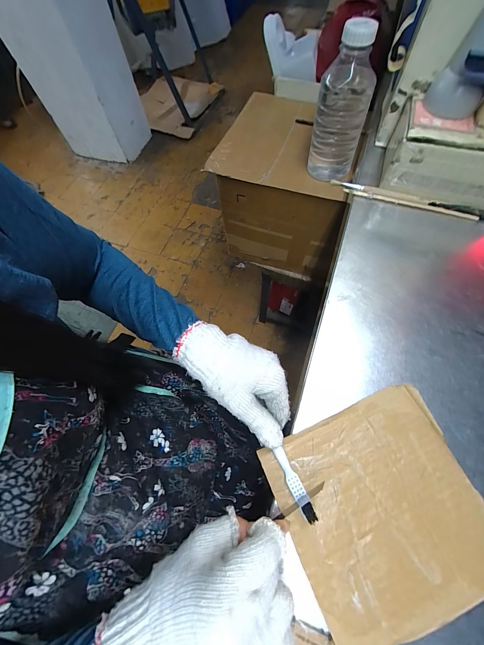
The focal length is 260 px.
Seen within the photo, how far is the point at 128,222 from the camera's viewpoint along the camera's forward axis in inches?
60.88

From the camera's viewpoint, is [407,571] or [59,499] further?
[407,571]

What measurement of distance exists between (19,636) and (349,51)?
83.5 cm

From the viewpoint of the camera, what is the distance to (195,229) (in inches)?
59.15

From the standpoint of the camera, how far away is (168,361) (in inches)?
15.15

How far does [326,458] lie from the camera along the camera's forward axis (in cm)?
25.9

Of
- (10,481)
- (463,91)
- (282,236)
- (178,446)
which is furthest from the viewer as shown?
(282,236)

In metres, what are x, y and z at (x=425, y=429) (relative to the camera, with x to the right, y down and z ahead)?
(0.188, 0.109, 0.264)

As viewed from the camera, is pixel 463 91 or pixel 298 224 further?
pixel 298 224

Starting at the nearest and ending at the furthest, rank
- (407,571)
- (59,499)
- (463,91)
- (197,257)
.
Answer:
(59,499)
(407,571)
(463,91)
(197,257)

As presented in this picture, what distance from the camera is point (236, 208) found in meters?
0.667

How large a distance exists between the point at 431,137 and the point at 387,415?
0.369m

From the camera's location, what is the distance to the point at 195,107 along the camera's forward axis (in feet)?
6.467

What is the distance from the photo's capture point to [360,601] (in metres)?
0.213

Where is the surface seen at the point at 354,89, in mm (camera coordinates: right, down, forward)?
(189, -391, 432)

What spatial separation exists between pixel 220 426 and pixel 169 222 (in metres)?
1.419

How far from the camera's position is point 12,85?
5.610ft

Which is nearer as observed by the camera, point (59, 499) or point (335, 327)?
point (59, 499)

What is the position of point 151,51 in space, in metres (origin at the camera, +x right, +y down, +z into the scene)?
(-0.578, -1.729, 1.646)

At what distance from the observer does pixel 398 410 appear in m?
0.273

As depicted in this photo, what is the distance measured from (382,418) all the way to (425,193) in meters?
0.351

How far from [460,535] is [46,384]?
35.5 centimetres

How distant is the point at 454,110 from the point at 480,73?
0.054 metres
